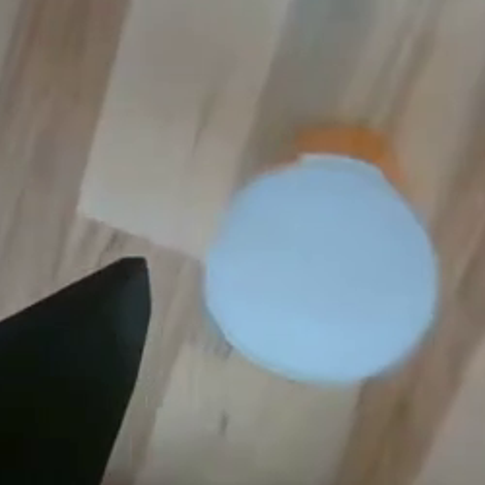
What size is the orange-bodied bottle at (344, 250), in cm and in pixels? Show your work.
True span ≈ 4.2 cm
Opposite edges: (208, 309), (420, 218)
Span in pixels = sqrt((420 - 208)^2 + (309 - 218)^2) = 231 px
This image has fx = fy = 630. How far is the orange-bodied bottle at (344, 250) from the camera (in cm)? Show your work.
Distance from the camera = focal length * true span / span in pixels = 630 * 4.2 / 231 = 11.5 cm
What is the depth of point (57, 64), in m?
0.180
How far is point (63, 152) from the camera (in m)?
0.187
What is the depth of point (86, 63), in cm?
17.9
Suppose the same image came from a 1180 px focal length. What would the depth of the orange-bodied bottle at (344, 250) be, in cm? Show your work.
Distance from the camera = focal length * true span / span in pixels = 1180 * 4.2 / 231 = 21.5 cm
